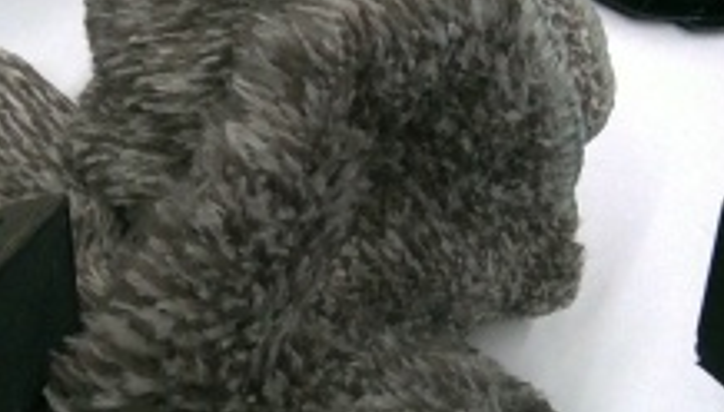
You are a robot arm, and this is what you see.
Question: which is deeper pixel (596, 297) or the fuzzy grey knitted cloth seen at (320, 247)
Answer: Pixel (596, 297) is deeper.

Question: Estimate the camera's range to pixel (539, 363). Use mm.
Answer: Maybe 160 mm.

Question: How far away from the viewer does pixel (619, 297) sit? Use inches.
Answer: Estimated at 6.7 in.

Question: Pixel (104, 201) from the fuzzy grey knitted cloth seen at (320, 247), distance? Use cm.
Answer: Just about 5.1 cm.

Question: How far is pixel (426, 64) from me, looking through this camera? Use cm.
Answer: It's about 9.1 cm away.

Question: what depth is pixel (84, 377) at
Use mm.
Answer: Looks like 70 mm.

